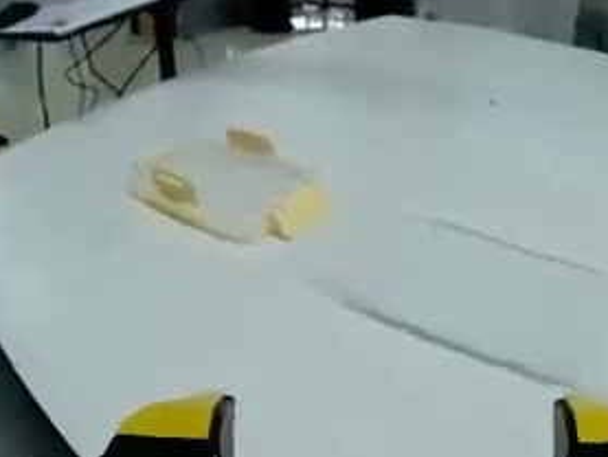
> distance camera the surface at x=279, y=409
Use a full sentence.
Measured from the camera, the surface at x=279, y=409 is 22.5 cm away.
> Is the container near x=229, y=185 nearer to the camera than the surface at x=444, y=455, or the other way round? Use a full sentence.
Of the surface at x=444, y=455 and the container near x=229, y=185, the camera is closer to the surface at x=444, y=455.
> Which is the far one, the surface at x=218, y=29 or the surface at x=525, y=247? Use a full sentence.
For the surface at x=218, y=29 versus the surface at x=525, y=247, the deeper object is the surface at x=218, y=29.
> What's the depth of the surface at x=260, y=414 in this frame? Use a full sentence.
In this image, the depth of the surface at x=260, y=414 is roughly 22.4 cm.
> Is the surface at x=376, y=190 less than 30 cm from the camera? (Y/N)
N.
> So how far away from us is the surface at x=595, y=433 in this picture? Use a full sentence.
From the viewpoint of this photo, the surface at x=595, y=433 is 7.9 cm away.
